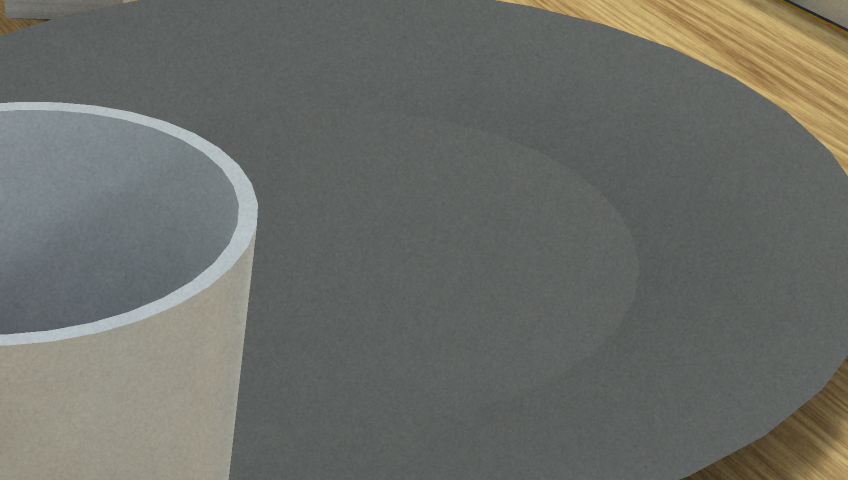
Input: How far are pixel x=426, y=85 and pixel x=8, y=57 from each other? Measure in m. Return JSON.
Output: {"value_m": 0.110}
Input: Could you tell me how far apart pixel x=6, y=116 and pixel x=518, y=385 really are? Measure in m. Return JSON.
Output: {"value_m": 0.158}
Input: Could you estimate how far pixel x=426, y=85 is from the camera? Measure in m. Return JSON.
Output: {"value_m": 0.646}
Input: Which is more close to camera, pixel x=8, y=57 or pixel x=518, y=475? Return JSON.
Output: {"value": "pixel x=518, y=475"}
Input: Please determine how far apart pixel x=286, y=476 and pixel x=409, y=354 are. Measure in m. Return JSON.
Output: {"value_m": 0.062}
